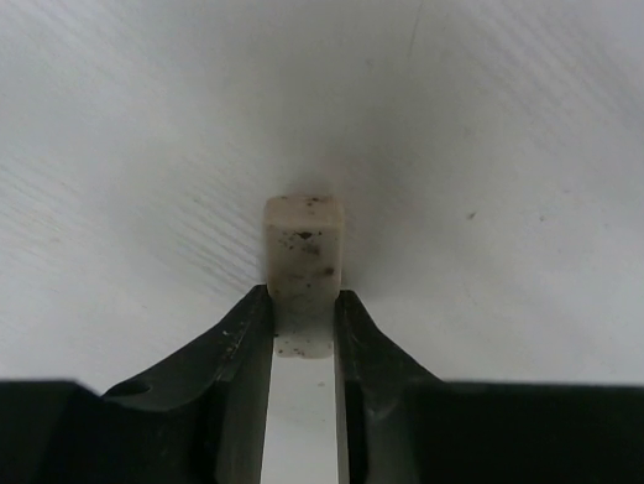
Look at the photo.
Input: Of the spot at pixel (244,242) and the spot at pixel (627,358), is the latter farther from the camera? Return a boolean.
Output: True
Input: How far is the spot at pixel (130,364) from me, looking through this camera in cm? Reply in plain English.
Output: I'd say 18.3 cm.
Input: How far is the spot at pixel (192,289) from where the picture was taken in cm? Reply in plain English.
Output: Depth: 15.7 cm.
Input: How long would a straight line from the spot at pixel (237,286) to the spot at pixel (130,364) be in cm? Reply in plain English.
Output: Roughly 6.2 cm in a straight line.
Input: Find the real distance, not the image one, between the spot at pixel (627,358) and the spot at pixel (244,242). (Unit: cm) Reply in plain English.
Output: Looks like 14.5 cm.
